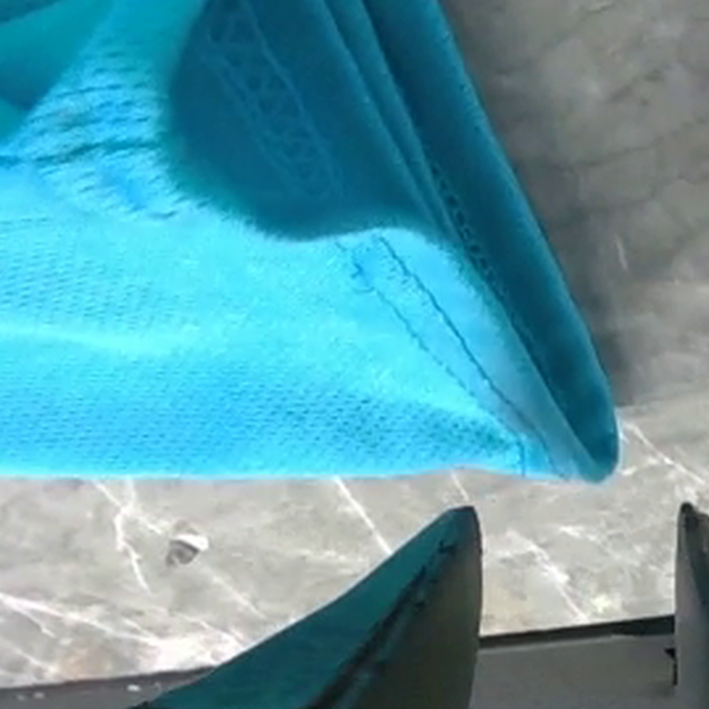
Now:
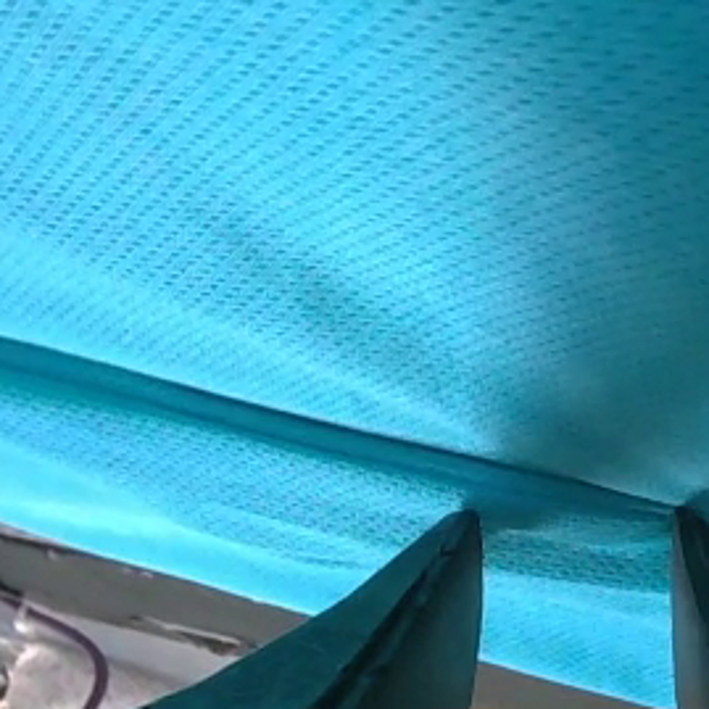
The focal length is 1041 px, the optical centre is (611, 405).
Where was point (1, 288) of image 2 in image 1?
out of view
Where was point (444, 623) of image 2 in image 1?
on the gripper
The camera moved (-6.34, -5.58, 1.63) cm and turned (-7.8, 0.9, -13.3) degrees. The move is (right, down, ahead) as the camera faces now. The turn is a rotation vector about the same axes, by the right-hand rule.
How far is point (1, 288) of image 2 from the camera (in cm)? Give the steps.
Same point in image 1: out of view, so can't triangulate
Depth by eye ≈ 13.8 cm
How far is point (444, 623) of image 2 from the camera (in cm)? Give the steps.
Same point in image 1: it moves with the camera, so can't triangulate
Depth by eye ≈ 12.1 cm
